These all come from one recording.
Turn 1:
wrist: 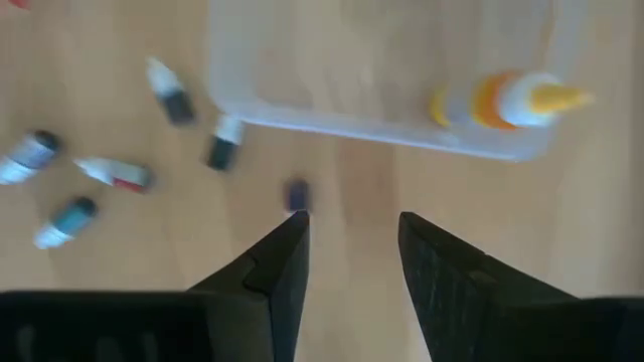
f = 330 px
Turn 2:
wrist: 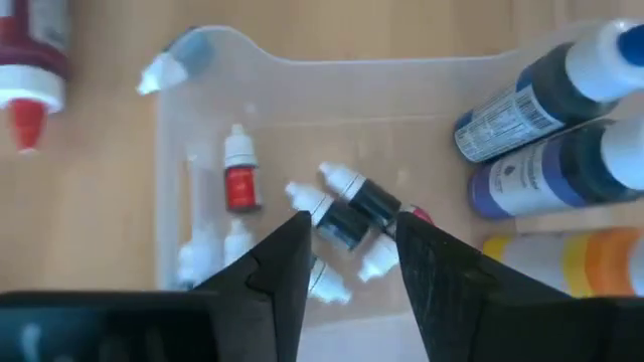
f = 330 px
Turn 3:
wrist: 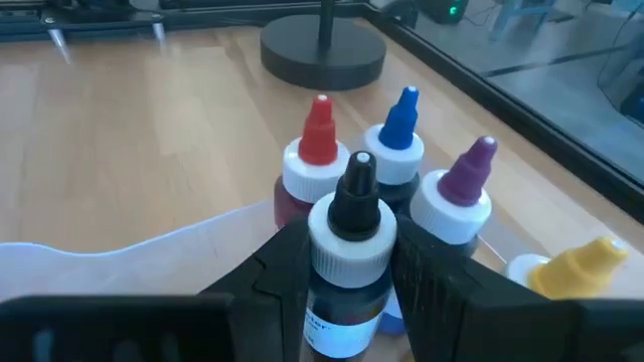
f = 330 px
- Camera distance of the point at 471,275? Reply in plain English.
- The z-distance from the camera to the point at 471,275 is 6.7 centimeters.
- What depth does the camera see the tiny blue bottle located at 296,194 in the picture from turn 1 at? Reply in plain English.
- The range from the camera to the tiny blue bottle located at 296,194 in the picture from turn 1 is 25.3 centimeters.
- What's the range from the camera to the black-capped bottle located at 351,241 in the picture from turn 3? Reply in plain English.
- The distance from the camera to the black-capped bottle located at 351,241 in the picture from turn 3 is 9.5 centimeters.
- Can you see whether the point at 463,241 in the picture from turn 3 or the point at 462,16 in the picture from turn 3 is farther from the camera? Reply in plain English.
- Comparing the point at 462,16 in the picture from turn 3 and the point at 463,241 in the picture from turn 3, the more distant object is the point at 462,16 in the picture from turn 3.
